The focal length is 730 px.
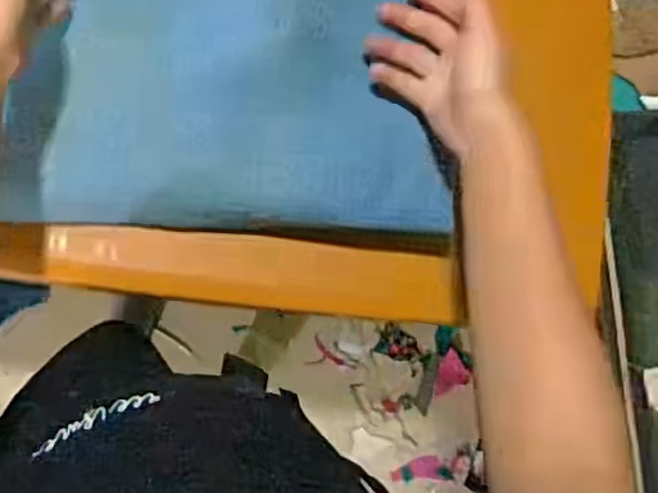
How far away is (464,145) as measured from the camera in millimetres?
496

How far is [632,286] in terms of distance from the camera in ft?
2.73

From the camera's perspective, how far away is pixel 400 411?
4.571ft

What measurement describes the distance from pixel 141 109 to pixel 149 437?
0.860 feet

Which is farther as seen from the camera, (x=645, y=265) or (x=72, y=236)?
(x=645, y=265)

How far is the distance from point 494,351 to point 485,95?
0.509 feet

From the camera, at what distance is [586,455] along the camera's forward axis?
0.41m

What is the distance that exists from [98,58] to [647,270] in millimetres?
595

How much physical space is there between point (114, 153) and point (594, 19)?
1.545 ft

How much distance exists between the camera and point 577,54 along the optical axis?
2.440 feet

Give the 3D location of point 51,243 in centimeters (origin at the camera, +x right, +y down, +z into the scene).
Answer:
(-23.2, -0.1, 58.1)

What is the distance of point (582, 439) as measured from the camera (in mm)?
411

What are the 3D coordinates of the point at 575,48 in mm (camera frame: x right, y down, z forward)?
(227, -192, 743)

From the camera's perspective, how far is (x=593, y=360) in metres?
0.43

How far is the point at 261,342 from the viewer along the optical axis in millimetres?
1356

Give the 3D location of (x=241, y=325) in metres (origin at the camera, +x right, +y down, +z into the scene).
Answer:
(-0.167, 0.145, 1.354)

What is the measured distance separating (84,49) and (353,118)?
22.1cm

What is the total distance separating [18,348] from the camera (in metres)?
1.24

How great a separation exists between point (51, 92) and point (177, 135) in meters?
0.11
